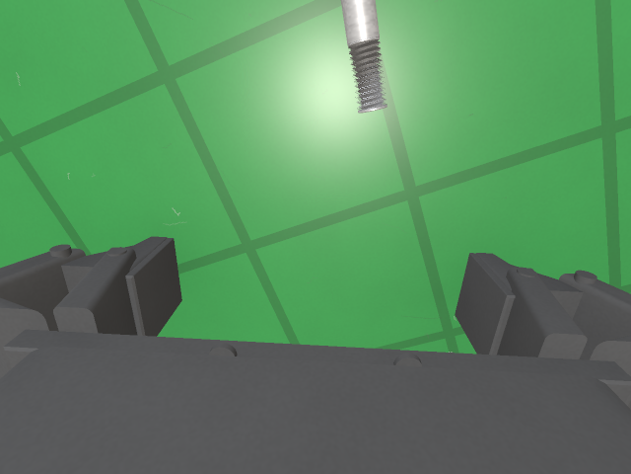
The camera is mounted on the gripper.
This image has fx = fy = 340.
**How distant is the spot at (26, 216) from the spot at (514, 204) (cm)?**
approximately 15.5 centimeters

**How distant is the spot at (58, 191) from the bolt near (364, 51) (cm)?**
approximately 10.1 centimeters

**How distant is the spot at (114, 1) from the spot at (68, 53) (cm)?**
approximately 2.0 centimeters

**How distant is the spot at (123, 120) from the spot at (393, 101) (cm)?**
approximately 7.7 centimeters

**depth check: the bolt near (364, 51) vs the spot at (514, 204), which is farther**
the spot at (514, 204)

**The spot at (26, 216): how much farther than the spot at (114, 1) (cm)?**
approximately 2.5 centimeters

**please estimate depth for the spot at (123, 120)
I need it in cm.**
approximately 9.8 centimeters

